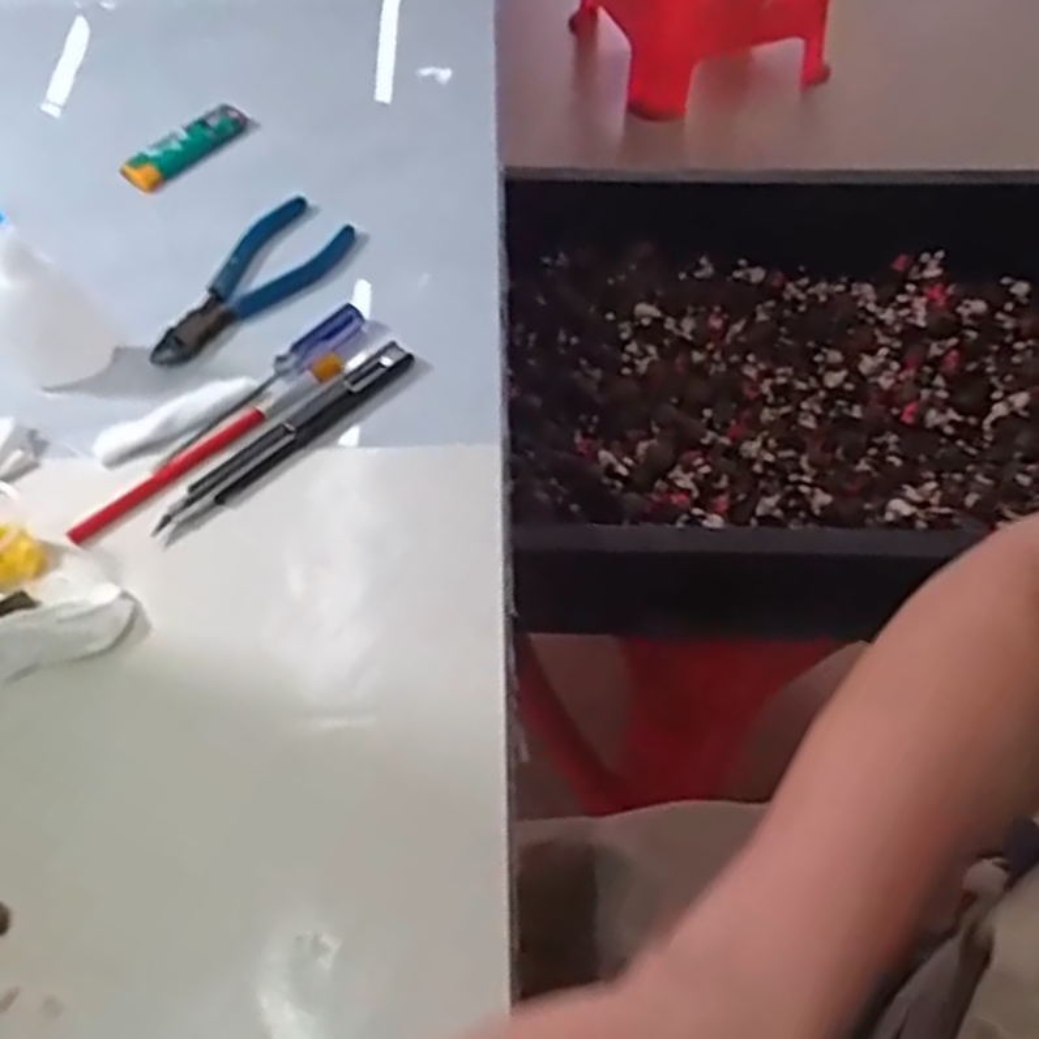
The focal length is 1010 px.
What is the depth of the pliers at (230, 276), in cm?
51.8
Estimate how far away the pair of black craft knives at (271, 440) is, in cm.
46.1
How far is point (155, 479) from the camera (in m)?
0.447
